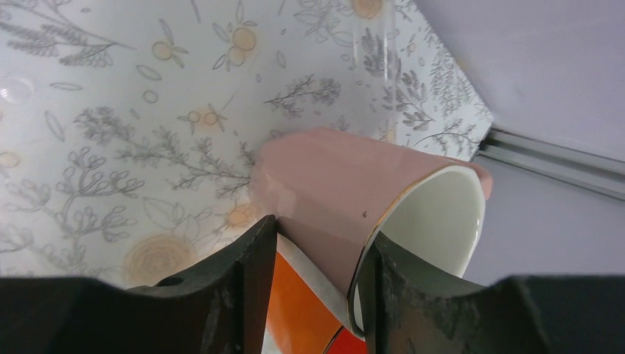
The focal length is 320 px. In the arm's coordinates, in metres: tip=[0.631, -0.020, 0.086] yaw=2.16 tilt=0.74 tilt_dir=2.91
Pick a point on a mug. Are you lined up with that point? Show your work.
Mug: pixel (346, 186)
Going straight down, the gripper lands at: (261, 180)
Error right in the image ≈ 0.003 m
Error up in the image ≈ 0.024 m
Image right, in the arm's axes = (cos(yaw), sin(yaw)) = (cos(2.16), sin(2.16)) = (-0.556, 0.831)
Image up, in the arm's axes = (-sin(yaw), cos(yaw)) = (-0.831, -0.556)
Move = error right × image right + error up × image up = 0.003 × (-0.556, 0.831) + 0.024 × (-0.831, -0.556) = (-0.022, -0.011) m
Goal = tip + move = (0.631, -0.020) + (-0.022, -0.011) = (0.609, -0.031) m
Distance to move = √((-0.022)² + (-0.011)²) = 0.025 m
Lined up (within 0.02 m)? 0.025 ≥ 0.02, so no
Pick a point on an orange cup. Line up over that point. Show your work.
Orange cup: pixel (306, 331)
Going straight down, the gripper lands at: (261, 180)
Error right in the image ≈ -0.006 m, after correcting for the viewing angle (in raw pixels, the point is right of the landing spot)
Error up in the image ≈ -0.068 m
Image right, in the arm's axes = (cos(yaw), sin(yaw)) = (cos(2.16), sin(2.16)) = (-0.556, 0.831)
Image up, in the arm's axes = (-sin(yaw), cos(yaw)) = (-0.831, -0.556)
Move = error right × image right + error up × image up = -0.006 × (-0.556, 0.831) + (-0.068) × (-0.831, -0.556) = (0.060, 0.033) m
Goal = tip + move = (0.631, -0.020) + (0.060, 0.033) = (0.691, 0.013) m
Distance to move = √(0.060² + 0.033²) = 0.068 m
Lined up to begin with (within 0.02 m)? 0.068 ≥ 0.02, so no
